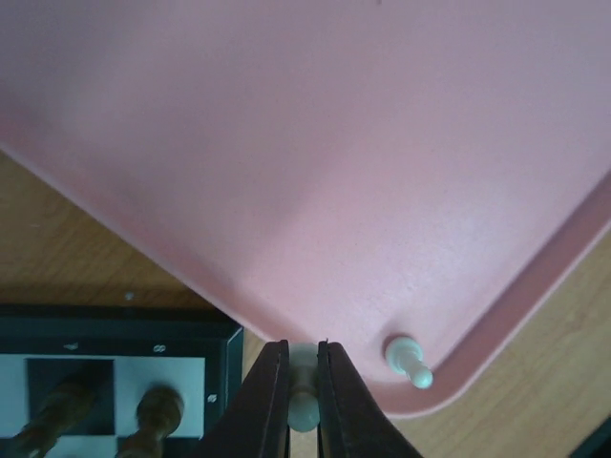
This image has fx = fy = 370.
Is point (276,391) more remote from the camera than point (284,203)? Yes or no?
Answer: No
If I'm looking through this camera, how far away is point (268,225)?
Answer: Roughly 149 millimeters
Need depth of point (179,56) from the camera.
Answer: Roughly 137 millimeters
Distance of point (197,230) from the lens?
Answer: Roughly 147 millimeters
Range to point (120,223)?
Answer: Roughly 138 millimeters
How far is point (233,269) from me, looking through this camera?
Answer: Roughly 150 millimeters
